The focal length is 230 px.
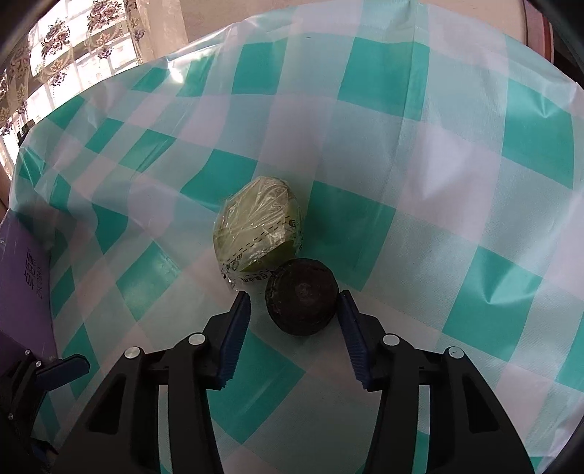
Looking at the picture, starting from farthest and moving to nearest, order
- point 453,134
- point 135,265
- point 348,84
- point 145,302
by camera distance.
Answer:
point 135,265, point 145,302, point 348,84, point 453,134

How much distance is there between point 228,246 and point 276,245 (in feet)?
0.102

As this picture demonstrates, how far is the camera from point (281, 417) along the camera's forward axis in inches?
3.54

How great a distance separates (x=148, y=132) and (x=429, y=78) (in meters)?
0.282

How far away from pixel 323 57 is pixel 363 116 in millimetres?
58

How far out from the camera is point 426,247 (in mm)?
116

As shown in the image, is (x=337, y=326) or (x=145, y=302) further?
(x=145, y=302)

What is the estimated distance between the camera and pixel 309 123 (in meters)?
0.140

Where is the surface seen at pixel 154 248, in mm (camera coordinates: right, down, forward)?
(-125, 5, 175)

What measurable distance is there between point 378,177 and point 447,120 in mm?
59

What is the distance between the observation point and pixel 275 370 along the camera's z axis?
0.107 metres

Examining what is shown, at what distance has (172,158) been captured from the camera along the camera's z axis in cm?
19.3

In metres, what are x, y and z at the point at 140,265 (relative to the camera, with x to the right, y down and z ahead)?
(-0.136, 0.021, 0.165)

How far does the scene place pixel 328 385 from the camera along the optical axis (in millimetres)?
99

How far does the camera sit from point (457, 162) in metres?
0.098

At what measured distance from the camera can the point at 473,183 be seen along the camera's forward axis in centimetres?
9.6

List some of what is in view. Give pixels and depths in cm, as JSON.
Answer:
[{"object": "dark round fruit", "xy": [301, 296], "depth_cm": 10.9}]

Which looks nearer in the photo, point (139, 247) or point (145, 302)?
point (145, 302)
